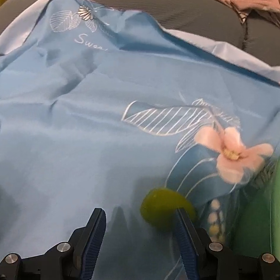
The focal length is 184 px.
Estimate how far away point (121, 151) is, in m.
0.183
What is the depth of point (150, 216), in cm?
13.4
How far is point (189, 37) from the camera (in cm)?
33.3
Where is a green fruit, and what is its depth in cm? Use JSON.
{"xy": [161, 206], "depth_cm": 12.9}
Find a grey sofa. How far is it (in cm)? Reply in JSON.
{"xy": [202, 14], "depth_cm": 31.4}
